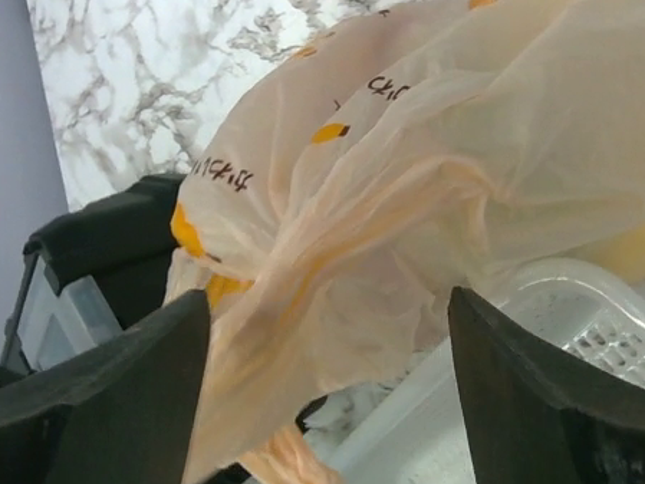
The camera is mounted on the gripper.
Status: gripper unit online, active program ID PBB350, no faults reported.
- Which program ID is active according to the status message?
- Program ID PBB350
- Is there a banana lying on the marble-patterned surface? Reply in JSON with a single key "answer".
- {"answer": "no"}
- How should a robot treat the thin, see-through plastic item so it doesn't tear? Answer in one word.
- Gently
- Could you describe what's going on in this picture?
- A thin, translucent plastic bag with dark lettering and yellow-orange marks is bunched up between two dark gripper fingers. Beneath it is a white surface with grey marble veining, with a clear or whitish plastic container with a perforated pattern at the lower right. A black object with a pale grey part sits on the left.
- Depth to the point at pixel (464, 150), please. Use millimetres.
- 175 mm
- Looking at this photo, what's the depth of the basket at pixel (443, 468)? Use millimetres.
- 449 mm
- How far from the camera would you say the spot at pixel (119, 96) is? Use millimetres.
- 650 mm
- Can you tell how far the spot at pixel (124, 369) is from the camera? Use millimetres.
- 93 mm
